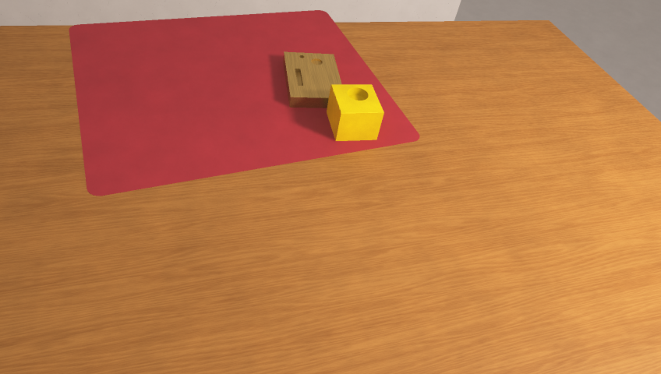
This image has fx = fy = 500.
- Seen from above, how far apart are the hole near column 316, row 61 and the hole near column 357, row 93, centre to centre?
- 0.123 m.
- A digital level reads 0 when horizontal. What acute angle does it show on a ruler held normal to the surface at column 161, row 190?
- 90 deg.
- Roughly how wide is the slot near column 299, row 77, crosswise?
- 0.008 m.
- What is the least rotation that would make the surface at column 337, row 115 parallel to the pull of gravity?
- 0 deg.
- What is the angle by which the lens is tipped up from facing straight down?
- 45 deg.
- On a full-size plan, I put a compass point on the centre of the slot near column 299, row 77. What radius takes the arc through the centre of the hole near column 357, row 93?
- 0.101 m.
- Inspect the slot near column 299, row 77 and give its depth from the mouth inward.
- 0.006 m.
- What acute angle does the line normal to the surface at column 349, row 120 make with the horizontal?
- 0 deg.
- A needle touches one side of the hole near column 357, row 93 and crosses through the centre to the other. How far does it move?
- 0.028 m.
